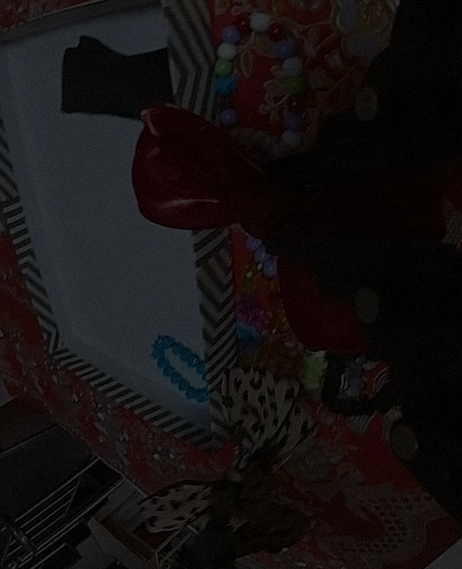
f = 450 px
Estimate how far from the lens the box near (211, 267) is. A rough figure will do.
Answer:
0.26 m
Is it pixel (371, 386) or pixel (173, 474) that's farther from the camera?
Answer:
Pixel (173, 474)
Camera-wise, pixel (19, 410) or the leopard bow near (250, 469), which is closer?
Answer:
The leopard bow near (250, 469)
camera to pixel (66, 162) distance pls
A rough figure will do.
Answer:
0.33 m
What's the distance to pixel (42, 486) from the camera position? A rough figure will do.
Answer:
2.81 m
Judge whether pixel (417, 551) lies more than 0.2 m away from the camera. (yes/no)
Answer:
Yes
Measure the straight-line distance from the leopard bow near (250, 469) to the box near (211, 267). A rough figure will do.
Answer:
0.14 m
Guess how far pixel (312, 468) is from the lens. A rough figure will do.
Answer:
0.34 m
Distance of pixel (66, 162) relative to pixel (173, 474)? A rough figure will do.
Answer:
0.39 m
